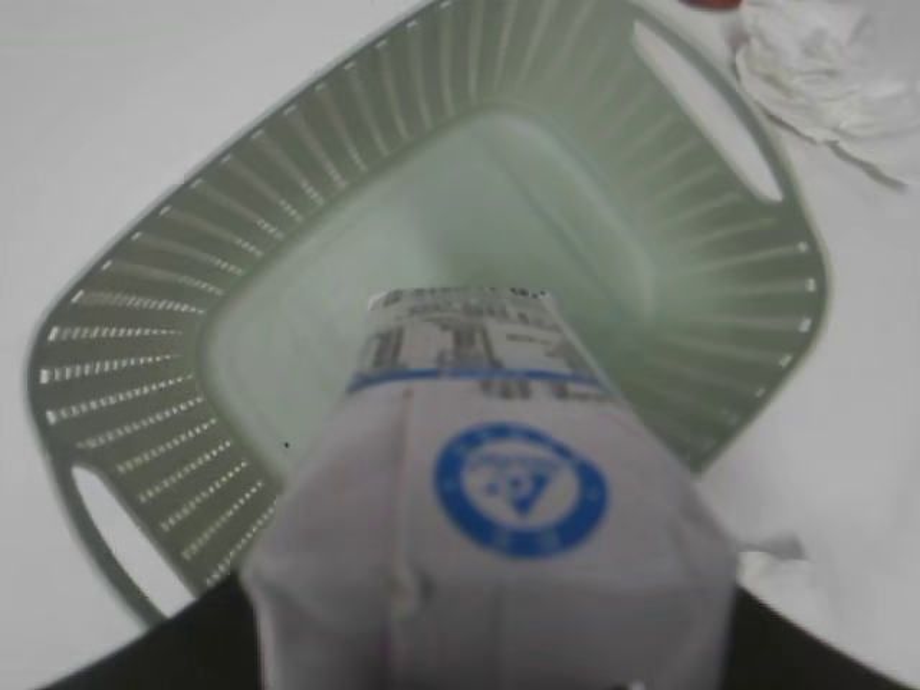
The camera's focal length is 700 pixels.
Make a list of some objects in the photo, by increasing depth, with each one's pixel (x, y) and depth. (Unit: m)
green plastic basket: [200, 358]; 0.281 m
crumpled white tissue: [820, 68]; 0.291 m

